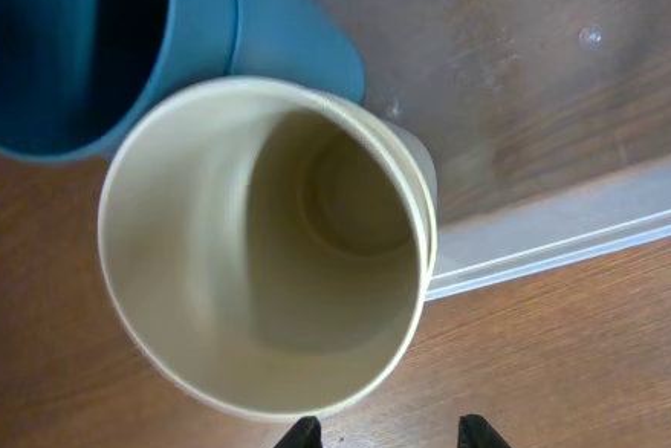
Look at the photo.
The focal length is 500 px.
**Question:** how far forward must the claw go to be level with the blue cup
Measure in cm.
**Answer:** 9.4

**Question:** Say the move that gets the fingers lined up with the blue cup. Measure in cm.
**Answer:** 10.8 to the left, 6.1 up

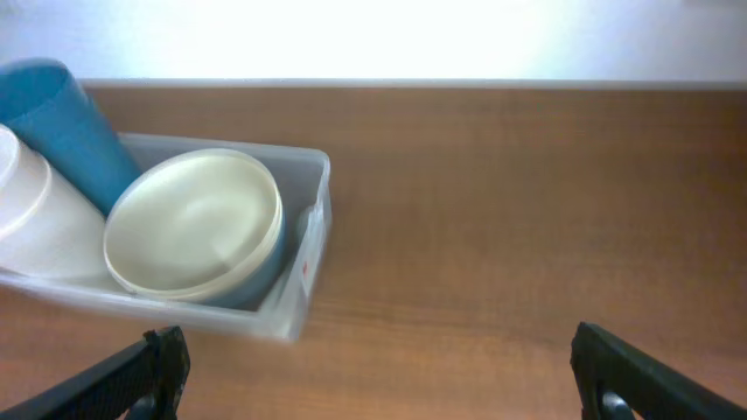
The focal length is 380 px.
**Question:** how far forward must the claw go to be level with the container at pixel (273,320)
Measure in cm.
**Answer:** 17.5

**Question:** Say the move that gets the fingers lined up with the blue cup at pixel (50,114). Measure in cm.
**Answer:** 27.1 to the left, 1.2 up

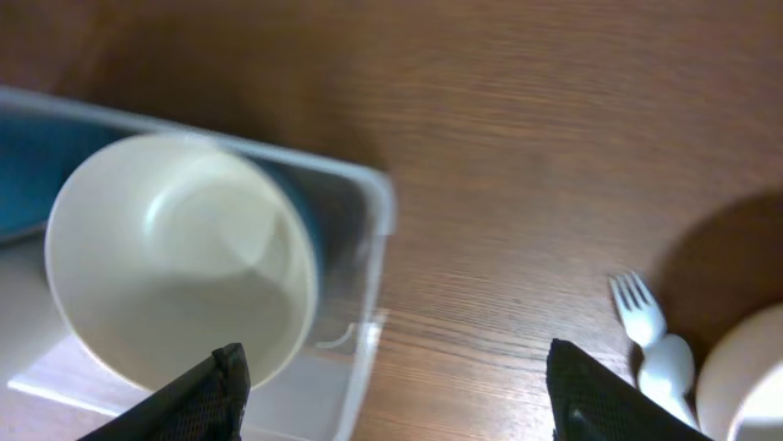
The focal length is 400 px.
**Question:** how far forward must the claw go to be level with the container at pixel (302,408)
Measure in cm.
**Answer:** 17.6

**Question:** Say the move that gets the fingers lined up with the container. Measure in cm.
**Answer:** 7.6 to the left, 22.6 down

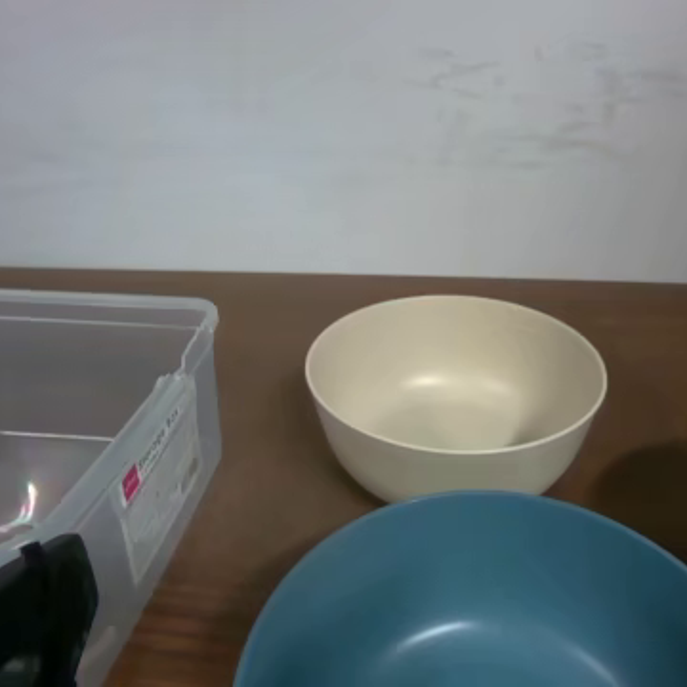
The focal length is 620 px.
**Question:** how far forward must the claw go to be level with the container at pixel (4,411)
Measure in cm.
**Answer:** 26.9

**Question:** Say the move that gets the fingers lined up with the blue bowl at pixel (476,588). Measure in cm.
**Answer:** 3.5 to the right, 13.4 down

